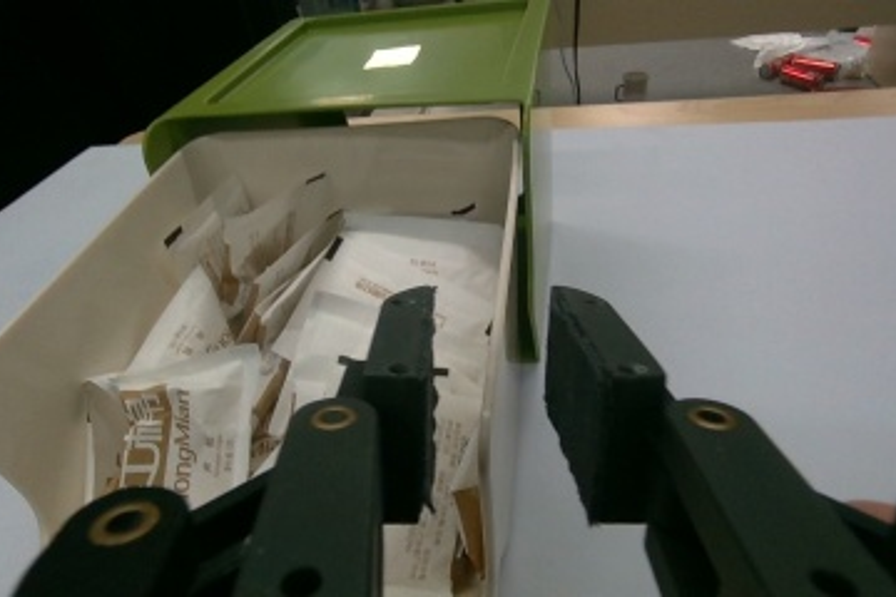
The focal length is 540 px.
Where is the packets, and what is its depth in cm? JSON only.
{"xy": [220, 322], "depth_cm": 20.3}
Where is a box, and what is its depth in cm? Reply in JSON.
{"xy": [70, 334], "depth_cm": 16.3}
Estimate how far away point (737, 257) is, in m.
0.290
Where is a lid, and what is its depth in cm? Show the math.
Pixel: (369, 75)
Edge pixels: (182, 100), (540, 38)
Span in the image = √((540 − 182)² + (100 − 38)²) = 363 px
True span ≈ 14.3 cm
Depth = focal length × true span ÷ span in the image = 540 × 14.3 ÷ 363 = 21.3 cm
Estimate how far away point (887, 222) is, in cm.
29.5
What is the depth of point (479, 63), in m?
0.205
